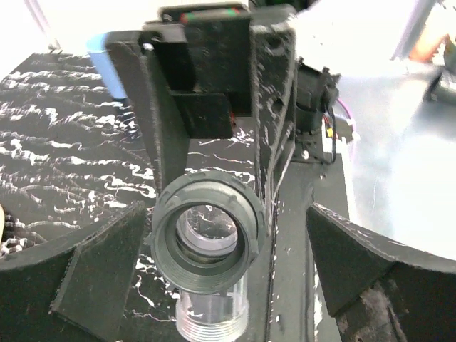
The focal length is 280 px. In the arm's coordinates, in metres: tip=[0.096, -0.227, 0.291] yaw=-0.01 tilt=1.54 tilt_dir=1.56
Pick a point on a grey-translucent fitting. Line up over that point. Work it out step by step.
Grey-translucent fitting: at (192, 271)
Going straight down, the gripper lands at: (225, 210)
Offset right in the picture ≈ -0.020 m
Offset up in the picture ≈ -0.019 m
Picture right, in the arm's axes = (cos(yaw), sin(yaw)) = (cos(-0.01), sin(-0.01)) = (1.000, -0.010)
Picture up, in the arm's axes = (-sin(yaw), cos(yaw)) = (0.010, 1.000)
Move = offset right × picture right + offset up × picture up = -0.020 × (1.000, -0.010) + (-0.019) × (0.010, 1.000) = (-0.020, -0.019) m
New position = tip + move = (0.096, -0.227) + (-0.020, -0.019) = (0.076, -0.246) m
Length of the move = √((-0.020)² + (-0.019)²) = 0.028 m
Lined up already (within 0.02 m)? 0.028 ≥ 0.02, so no
